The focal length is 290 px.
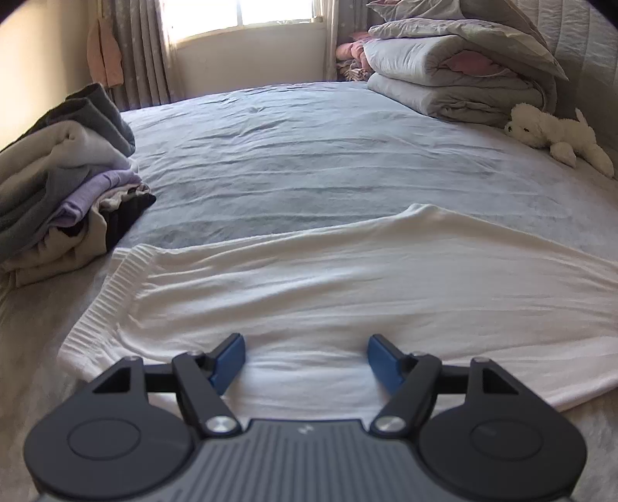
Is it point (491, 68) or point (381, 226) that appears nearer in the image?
point (381, 226)

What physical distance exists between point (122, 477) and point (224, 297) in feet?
0.484

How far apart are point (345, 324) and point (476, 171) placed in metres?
0.343

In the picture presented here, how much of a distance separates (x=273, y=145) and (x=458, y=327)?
0.393 meters

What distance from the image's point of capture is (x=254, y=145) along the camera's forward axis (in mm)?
443

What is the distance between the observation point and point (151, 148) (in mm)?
521

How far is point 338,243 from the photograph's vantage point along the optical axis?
0.706 feet

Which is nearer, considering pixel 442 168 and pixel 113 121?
pixel 113 121

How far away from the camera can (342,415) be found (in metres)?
0.124

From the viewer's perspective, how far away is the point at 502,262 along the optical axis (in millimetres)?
193

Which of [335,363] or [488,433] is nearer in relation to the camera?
[488,433]

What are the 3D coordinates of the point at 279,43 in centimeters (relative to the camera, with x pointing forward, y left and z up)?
(178.6, 20.8, 184.5)

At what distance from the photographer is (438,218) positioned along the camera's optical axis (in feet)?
0.739

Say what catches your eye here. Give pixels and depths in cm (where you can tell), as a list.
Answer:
- white plush toy (557,135)
- white garment (327,278): 18.9 cm
- blue-grey bedsheet (309,153): 39.1 cm

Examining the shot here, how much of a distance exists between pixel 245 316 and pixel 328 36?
244.1 centimetres

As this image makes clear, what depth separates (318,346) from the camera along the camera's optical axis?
0.503 feet

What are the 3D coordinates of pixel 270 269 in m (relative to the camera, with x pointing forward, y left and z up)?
(0.199, 0.023, 0.001)

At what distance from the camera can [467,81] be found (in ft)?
1.774
